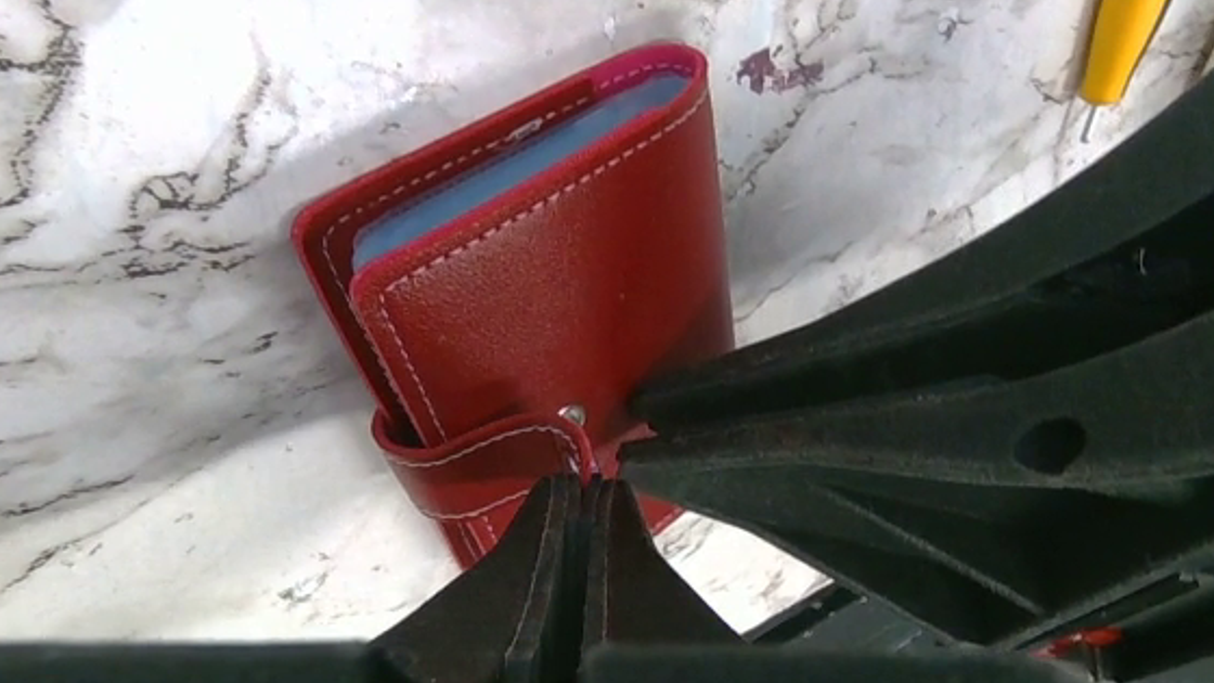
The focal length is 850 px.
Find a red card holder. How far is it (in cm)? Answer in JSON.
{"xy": [504, 334], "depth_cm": 14.2}
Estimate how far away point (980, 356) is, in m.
0.143
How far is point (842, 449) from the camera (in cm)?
13.7
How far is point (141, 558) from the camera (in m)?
0.148
